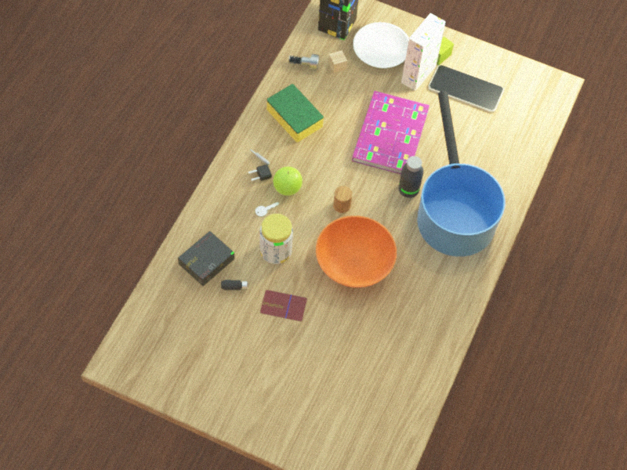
How far do you reckon the jar seen at (276, 239) is from the box seen at (422, 52)?
approximately 54 centimeters

Kindly provide the distance between the book seen at (390, 132) and the pot seen at (458, 200).
approximately 21 centimeters

Find the distance between the jar seen at (276, 239) and the camera.
approximately 227 centimeters

Please tell me the depth of the book seen at (390, 132) as seen from the camera.
approximately 251 centimeters

What's the distance between the surface at (37, 287) and the surface at (494, 299)?
approximately 126 centimeters

the surface at (498, 95) or the surface at (494, 299) nearer to camera
the surface at (498, 95)

From where the camera stands, is the surface at (37, 287) or the pot seen at (458, 200) closer?
the pot seen at (458, 200)

What's the camera depth reading for the box seen at (422, 52)?
approximately 247 centimeters

